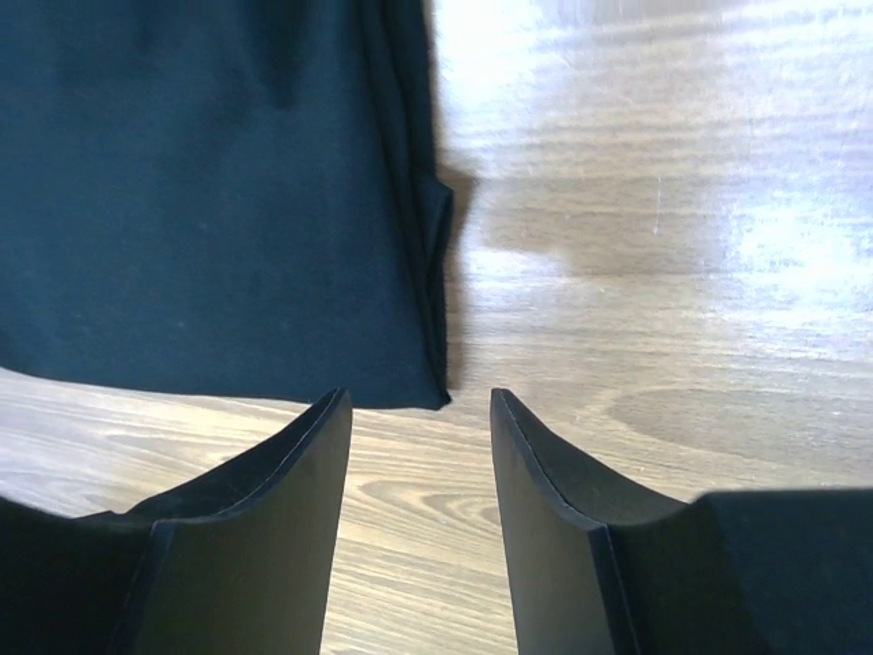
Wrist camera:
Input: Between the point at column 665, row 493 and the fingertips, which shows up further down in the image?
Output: the point at column 665, row 493
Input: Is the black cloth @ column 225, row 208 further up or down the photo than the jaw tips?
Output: up
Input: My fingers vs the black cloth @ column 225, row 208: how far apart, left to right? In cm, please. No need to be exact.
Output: left: 7cm
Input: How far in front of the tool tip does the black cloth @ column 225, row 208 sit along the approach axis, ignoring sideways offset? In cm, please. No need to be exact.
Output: 8cm
